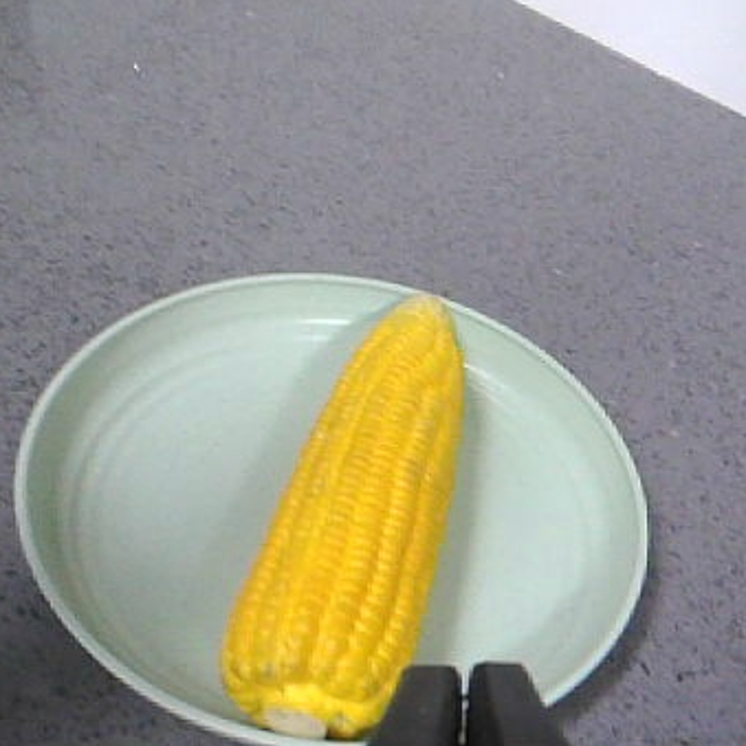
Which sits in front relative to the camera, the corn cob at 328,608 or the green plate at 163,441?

The corn cob

